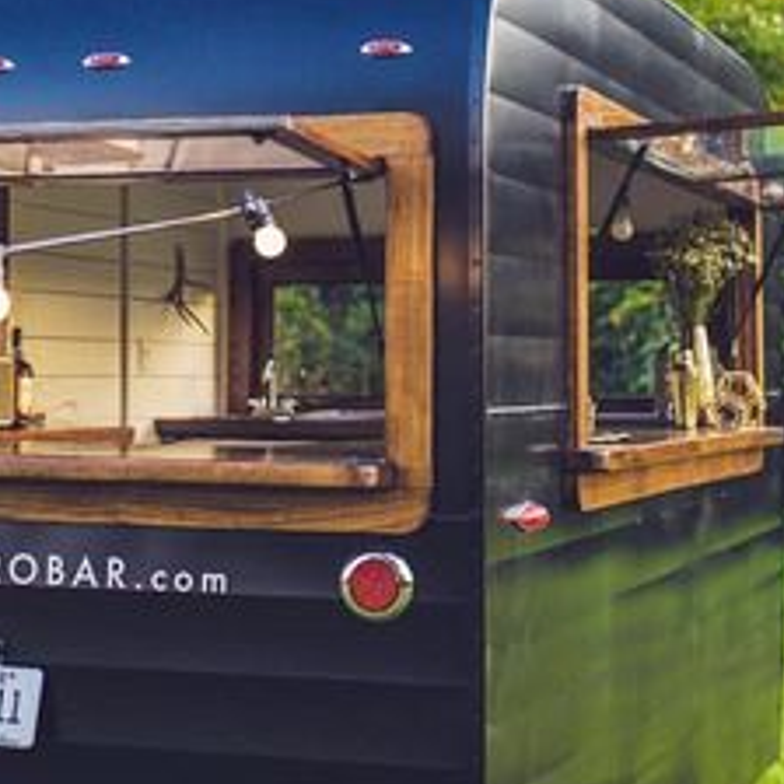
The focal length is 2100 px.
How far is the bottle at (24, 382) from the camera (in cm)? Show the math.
Opposite edges: (22, 328), (24, 426)
Real span: about 27.3 cm
Apparent span = sqrt((24 - 22)^2 + (426 - 328)^2) = 98 px
Distance from the camera = focal length * real span / apparent span = 2100 * 27.3 / 98 = 585.0 cm
